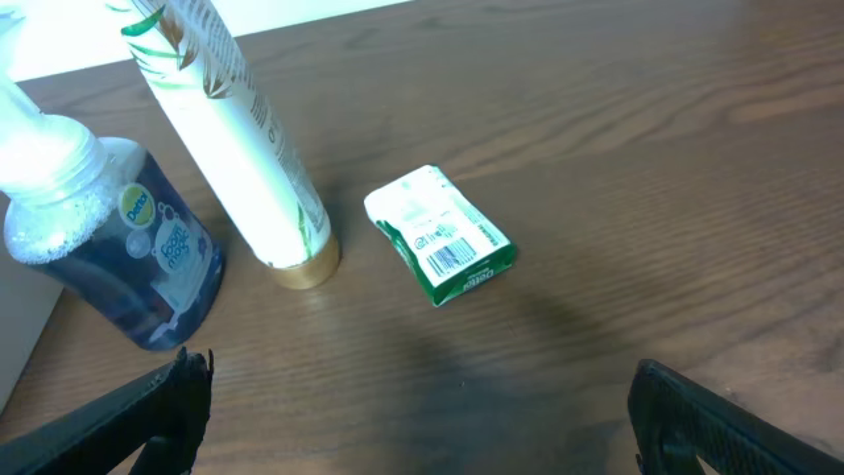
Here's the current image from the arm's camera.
Tell me if the gold cap is further right than the fingers.

no

Tell me if the bottle at pixel x=103, y=230 is further right than the fingers.

no

Give the along-axis distance from the fingertip plane to the gold cap. Use a full sentence.

The approach-axis offset between the TCP and the gold cap is 15.2cm.

